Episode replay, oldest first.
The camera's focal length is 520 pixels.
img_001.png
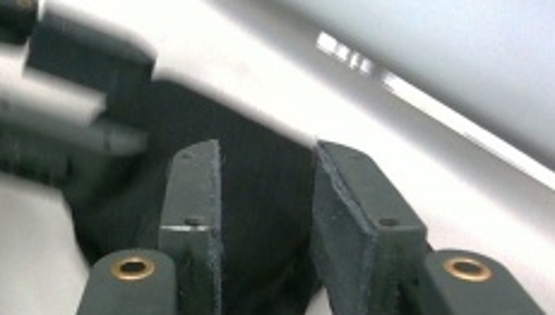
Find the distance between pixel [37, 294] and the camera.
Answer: roughly 16.8 cm
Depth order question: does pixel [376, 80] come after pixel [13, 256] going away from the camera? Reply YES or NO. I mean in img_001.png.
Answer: YES
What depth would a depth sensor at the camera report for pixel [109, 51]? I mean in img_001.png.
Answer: roughly 16.9 cm
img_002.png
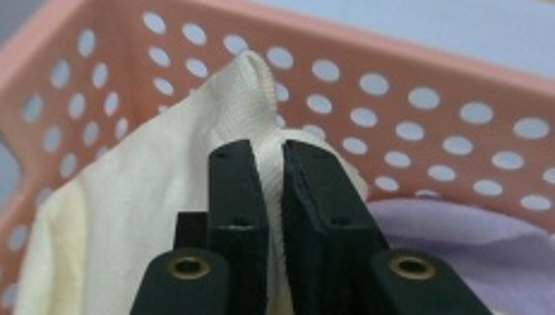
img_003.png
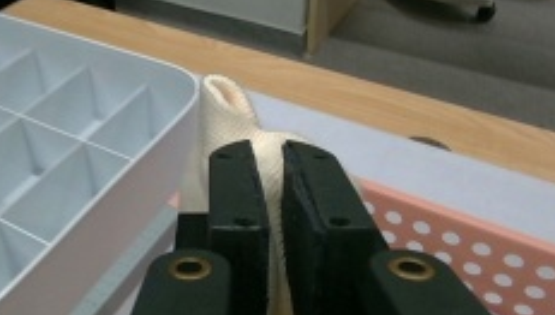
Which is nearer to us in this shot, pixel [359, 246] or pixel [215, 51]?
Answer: pixel [359, 246]
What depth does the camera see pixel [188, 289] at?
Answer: roughly 6.5 cm
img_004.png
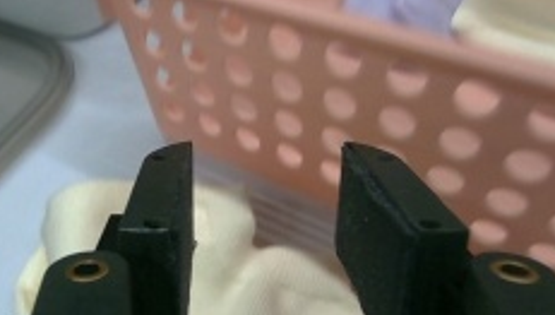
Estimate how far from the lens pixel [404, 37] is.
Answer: roughly 11.0 cm
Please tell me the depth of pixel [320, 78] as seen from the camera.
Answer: roughly 13.1 cm
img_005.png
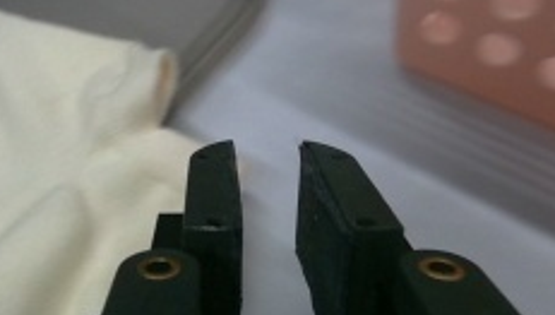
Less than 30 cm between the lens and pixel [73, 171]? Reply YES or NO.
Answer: YES
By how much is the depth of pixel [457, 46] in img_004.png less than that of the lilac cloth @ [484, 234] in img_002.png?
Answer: 7.1 cm
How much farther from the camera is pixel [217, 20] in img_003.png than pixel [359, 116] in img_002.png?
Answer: 152.4 cm
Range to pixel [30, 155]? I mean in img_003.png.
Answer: roughly 38.1 cm
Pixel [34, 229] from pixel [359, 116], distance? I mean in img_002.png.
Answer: roughly 11.2 cm
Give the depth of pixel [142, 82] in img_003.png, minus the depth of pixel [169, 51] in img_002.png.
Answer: 21.8 cm
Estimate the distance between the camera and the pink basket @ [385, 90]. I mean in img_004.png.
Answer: roughly 12.5 cm
